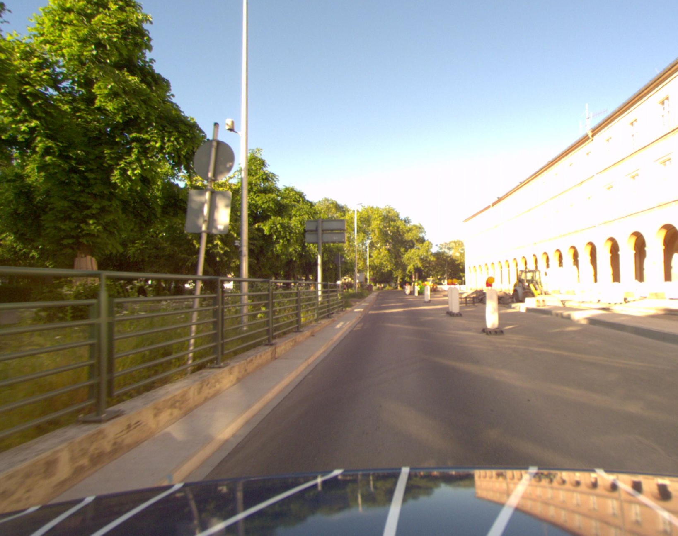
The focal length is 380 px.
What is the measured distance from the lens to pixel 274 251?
2614 centimetres

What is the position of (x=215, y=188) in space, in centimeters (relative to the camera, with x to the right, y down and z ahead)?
(-158, -104, 547)

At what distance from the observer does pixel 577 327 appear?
10.4 metres

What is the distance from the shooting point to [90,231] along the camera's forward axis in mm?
13107

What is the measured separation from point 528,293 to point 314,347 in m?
17.4

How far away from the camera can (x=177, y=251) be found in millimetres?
18917

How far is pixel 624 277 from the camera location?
2402 centimetres

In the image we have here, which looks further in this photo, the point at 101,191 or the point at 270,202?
the point at 270,202

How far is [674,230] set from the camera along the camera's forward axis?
2068cm

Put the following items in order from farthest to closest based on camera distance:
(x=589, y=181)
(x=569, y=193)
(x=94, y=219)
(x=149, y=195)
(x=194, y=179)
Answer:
1. (x=569, y=193)
2. (x=589, y=181)
3. (x=149, y=195)
4. (x=94, y=219)
5. (x=194, y=179)

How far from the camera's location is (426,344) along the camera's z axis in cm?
918

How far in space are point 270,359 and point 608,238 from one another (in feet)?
96.6

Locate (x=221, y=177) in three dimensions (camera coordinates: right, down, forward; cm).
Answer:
(-152, -121, 553)

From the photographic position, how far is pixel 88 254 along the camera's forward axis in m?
13.6

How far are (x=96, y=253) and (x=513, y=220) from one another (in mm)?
46567

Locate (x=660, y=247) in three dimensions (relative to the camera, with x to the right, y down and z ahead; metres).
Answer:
(20.32, -1.31, 20.60)

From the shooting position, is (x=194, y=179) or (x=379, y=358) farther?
(x=379, y=358)

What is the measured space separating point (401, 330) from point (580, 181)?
28550 millimetres

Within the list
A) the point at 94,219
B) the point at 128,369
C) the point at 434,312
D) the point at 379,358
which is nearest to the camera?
the point at 128,369

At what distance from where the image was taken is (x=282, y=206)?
1066 inches

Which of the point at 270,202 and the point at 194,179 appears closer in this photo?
the point at 194,179

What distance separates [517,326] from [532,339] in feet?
9.51

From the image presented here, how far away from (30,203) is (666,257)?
37.5 m
